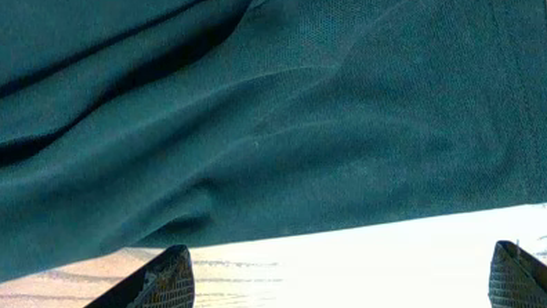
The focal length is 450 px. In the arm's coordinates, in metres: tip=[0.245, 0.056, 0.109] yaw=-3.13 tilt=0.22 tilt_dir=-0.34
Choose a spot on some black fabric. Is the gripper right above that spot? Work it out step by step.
Black fabric: pixel (227, 53)
Spot straight below the gripper: (395, 101)
Error right in the picture ≈ -0.078 m
Error up in the picture ≈ 0.022 m
Picture right, in the arm's axes = (cos(yaw), sin(yaw)) = (cos(-3.13), sin(-3.13)) = (-1.000, -0.012)
Picture up, in the arm's axes = (-sin(yaw), cos(yaw)) = (0.012, -1.000)
Move = error right × picture right + error up × picture up = -0.078 × (-1.000, -0.012) + 0.022 × (0.012, -1.000) = (0.078, -0.021) m
Goal = tip + move = (0.245, 0.056) + (0.078, -0.021) = (0.323, 0.035) m
Length of the move = √(0.078² + (-0.021)²) = 0.081 m
Lined up (within 0.02 m)? 0.081 ≥ 0.02, so no
